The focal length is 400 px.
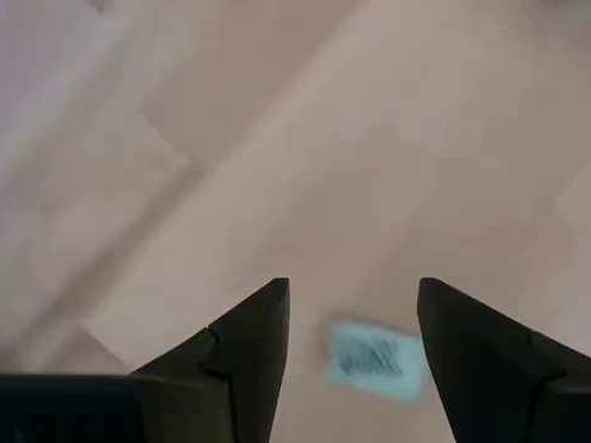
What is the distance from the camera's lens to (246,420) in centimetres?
6.7

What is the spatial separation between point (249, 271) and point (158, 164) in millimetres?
72

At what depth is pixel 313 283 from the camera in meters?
0.211

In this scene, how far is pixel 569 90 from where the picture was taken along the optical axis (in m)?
0.208

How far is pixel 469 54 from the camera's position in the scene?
20.6cm

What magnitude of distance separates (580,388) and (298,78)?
7.33 inches

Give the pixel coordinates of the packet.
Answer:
[376, 361]

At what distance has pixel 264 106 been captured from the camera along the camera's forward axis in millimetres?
205

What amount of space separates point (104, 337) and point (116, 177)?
0.084m

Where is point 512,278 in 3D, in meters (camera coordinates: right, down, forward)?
(0.119, 0.031, 0.213)

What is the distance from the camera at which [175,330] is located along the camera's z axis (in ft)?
0.690

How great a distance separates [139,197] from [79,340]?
0.082 meters

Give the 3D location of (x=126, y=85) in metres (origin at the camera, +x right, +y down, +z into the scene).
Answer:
(-0.085, -0.069, 0.203)

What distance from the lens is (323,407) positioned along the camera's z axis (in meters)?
0.214

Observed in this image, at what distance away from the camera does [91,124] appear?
0.669 ft
